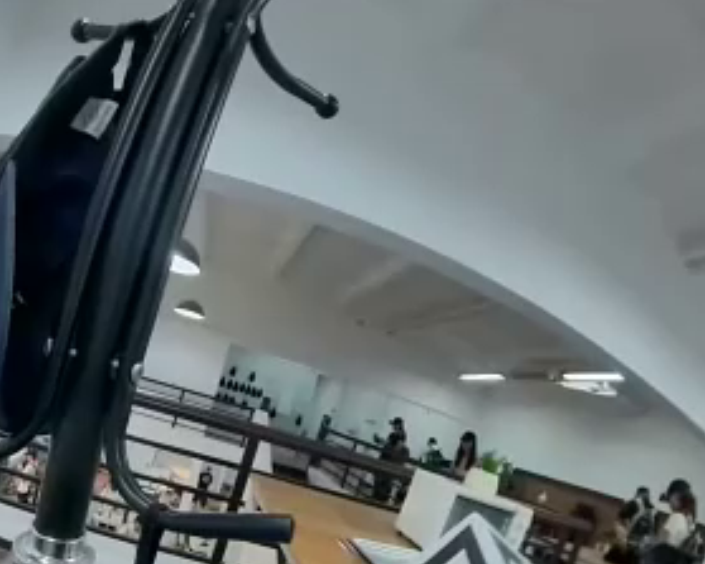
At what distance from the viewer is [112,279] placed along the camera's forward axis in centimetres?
18.0

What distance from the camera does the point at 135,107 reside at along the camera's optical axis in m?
0.21

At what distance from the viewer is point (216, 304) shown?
3248 millimetres

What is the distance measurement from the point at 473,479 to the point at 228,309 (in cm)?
253.6

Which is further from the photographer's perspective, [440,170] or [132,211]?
[440,170]

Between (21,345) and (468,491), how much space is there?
4.569 ft

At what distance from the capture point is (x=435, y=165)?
2.29m

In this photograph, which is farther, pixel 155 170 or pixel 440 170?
pixel 440 170

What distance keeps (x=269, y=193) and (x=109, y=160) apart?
5.929ft

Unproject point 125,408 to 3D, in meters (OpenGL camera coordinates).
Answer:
(-0.119, -0.063, -0.170)

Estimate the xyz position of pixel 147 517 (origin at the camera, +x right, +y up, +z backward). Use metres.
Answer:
(-0.095, -0.112, -0.141)

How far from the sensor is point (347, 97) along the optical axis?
2.18m

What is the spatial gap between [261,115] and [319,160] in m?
0.37

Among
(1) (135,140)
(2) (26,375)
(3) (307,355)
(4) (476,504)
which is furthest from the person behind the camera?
(3) (307,355)

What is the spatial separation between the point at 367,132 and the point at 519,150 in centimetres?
102.5

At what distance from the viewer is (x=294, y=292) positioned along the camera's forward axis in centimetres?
352.4

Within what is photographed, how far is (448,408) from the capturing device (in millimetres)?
3953

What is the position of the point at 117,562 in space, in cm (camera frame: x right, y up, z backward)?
(-109.6, -136.5, -127.4)

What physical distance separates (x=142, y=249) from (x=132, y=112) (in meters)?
0.09

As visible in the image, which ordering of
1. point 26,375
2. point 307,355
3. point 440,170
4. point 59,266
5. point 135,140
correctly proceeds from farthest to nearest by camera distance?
point 307,355
point 440,170
point 135,140
point 59,266
point 26,375

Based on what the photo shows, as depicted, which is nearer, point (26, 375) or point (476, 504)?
point (26, 375)

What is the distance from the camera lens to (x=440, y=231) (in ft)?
7.27

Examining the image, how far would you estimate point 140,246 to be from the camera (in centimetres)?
19.1
